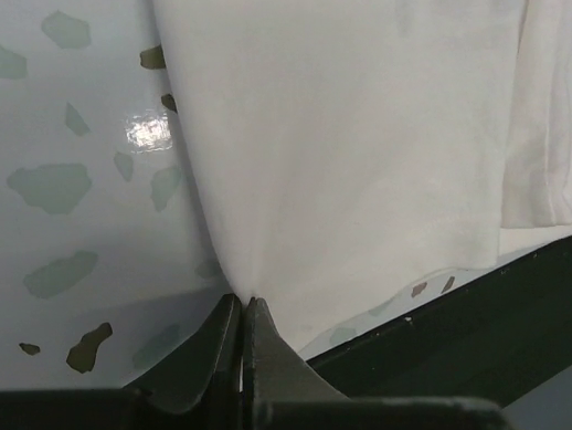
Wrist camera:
Q1. What's the length of the vector from the surface at column 550, row 186 to the surface at column 396, row 291?
A1. 3.1 inches

Q2. Where along the depth axis is the surface at column 380, row 108, counting from the camera?
A2. 6.0 inches

Q3. Find the distance between the surface at column 380, row 108 and the surface at column 402, row 231.
A3. 2.0 inches

Q4. The surface at column 550, row 186 — depth?
A4. 7.4 inches

Q5. Looking at this photo, what's the depth of the surface at column 2, row 105?
A5. 4.0 inches

Q6. What's the camera depth reading for the surface at column 402, row 231?
A6. 6.9 inches

Q7. how far the surface at column 273, row 71 from the surface at column 2, row 105
A7. 2.9 inches

